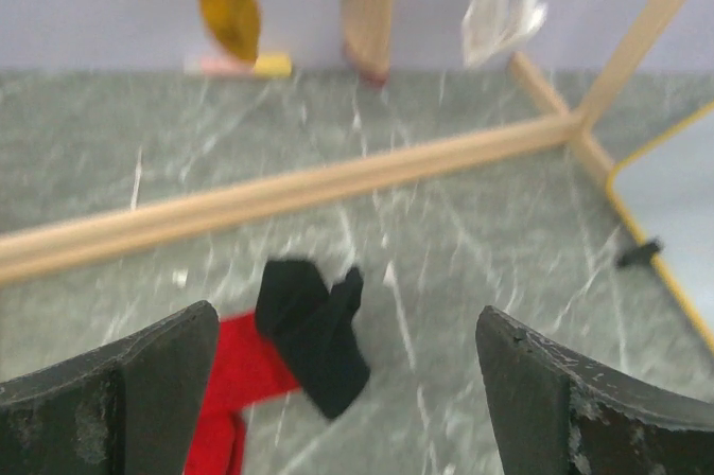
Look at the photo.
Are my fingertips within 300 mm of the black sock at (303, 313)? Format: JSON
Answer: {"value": true}
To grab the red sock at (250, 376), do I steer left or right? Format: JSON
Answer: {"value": "left"}
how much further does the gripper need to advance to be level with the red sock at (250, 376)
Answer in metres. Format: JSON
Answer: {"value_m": 0.059}
